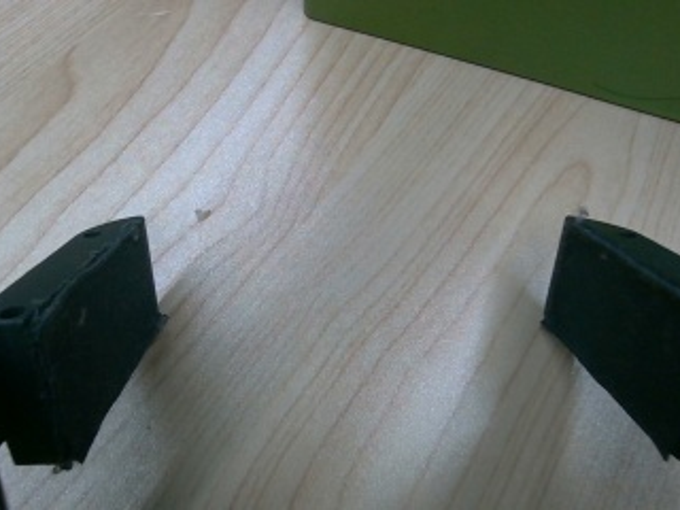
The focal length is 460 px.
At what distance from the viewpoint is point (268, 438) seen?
10.3 centimetres

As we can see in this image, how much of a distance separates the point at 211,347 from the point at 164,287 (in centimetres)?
2.0

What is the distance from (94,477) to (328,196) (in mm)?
87

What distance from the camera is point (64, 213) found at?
0.122 metres

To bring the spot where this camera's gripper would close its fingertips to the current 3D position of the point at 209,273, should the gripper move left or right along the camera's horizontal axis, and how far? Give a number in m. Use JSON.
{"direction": "left", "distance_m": 0.038}

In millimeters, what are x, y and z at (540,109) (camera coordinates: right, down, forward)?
(61, -45, 143)

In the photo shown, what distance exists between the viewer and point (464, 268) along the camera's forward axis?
12.1cm

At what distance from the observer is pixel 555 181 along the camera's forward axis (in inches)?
5.25

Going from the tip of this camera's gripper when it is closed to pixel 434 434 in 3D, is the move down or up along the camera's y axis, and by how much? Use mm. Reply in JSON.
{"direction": "down", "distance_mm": 33}

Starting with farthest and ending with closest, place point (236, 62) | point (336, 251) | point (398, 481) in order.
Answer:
point (236, 62)
point (336, 251)
point (398, 481)

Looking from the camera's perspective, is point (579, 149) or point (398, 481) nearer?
point (398, 481)

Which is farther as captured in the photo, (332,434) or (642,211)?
(642,211)

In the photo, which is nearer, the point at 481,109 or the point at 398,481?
the point at 398,481

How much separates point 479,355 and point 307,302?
0.044 meters

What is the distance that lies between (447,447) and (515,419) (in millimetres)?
17

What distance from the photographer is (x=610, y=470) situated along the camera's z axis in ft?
0.339

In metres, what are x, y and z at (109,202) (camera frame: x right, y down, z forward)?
(-0.063, -0.014, 0.123)

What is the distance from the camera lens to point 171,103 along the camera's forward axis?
138mm

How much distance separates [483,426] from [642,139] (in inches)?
3.92

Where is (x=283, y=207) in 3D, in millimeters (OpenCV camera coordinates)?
(-15, -13, 126)

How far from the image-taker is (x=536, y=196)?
131 mm

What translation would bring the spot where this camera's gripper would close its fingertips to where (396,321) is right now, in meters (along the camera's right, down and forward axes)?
(0.009, 0.009, 0.001)

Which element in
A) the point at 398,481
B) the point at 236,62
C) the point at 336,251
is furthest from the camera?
the point at 236,62

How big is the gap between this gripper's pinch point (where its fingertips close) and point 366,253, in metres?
0.011

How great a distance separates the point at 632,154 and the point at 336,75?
0.300ft

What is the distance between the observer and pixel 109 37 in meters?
0.148

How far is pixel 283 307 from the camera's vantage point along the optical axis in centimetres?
11.5
